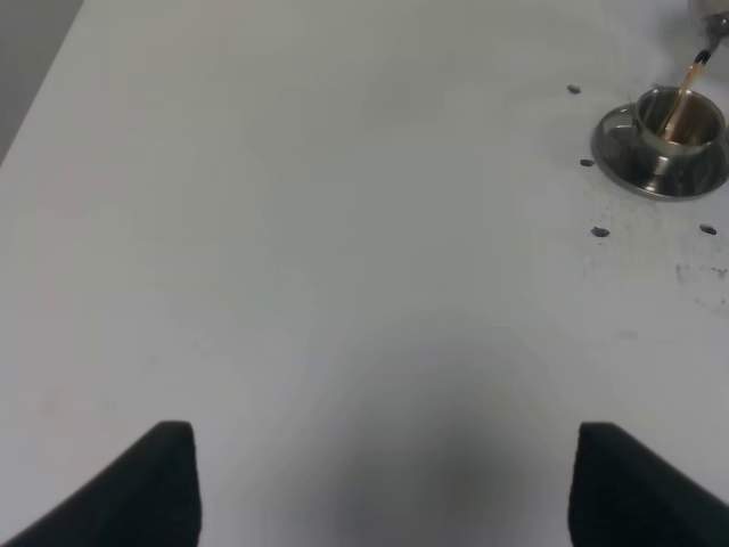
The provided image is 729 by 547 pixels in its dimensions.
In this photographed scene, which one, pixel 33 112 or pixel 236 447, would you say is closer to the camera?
pixel 236 447

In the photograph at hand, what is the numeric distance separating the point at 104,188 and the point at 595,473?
1.428 feet

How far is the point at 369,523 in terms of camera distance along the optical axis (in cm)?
35.5

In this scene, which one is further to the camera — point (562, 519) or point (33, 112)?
point (33, 112)

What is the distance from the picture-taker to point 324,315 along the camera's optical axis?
42.3 cm

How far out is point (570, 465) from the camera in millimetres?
373

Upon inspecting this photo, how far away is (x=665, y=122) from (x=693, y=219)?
0.071 m

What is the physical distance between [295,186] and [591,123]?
0.742 ft

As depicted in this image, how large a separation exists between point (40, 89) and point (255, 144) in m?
0.177

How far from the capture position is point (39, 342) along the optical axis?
0.411m

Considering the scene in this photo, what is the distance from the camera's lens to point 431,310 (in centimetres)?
42.6

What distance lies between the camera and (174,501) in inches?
4.26

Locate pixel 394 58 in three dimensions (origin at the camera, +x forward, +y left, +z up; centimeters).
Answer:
(55.7, -1.9, 17.6)

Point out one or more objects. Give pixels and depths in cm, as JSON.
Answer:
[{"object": "filling teacup", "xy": [680, 120], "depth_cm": 48.0}]

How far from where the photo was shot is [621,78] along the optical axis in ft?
1.798

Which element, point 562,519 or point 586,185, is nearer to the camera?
point 562,519

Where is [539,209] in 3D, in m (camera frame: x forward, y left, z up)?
(0.473, -0.115, 0.047)

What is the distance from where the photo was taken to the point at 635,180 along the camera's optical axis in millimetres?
478
